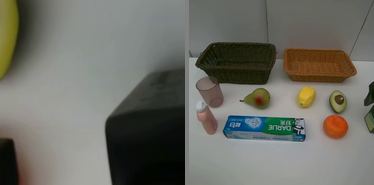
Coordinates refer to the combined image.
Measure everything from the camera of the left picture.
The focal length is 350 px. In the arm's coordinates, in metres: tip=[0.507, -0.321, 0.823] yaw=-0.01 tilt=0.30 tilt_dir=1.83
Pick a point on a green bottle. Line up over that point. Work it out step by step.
Green bottle: at (162, 134)
Where the gripper would land: (157, 156)
Error right in the picture ≈ 0.002 m
Error up in the picture ≈ 0.013 m
Picture right, in the arm's axes = (cos(yaw), sin(yaw)) = (cos(-0.01), sin(-0.01)) = (1.000, -0.010)
Picture up, in the arm's axes = (-sin(yaw), cos(yaw)) = (0.010, 1.000)
Move = error right * picture right + error up * picture up = 0.002 * (1.000, -0.010) + 0.013 * (0.010, 1.000) = (0.002, 0.013) m
Target = tip + move = (0.507, -0.321) + (0.002, 0.013) = (0.509, -0.308) m
Length of the move = sqrt(0.002^2 + 0.013^2) = 0.013 m
Already lined up (within 0.02 m)? 0.013 < 0.02, so yes
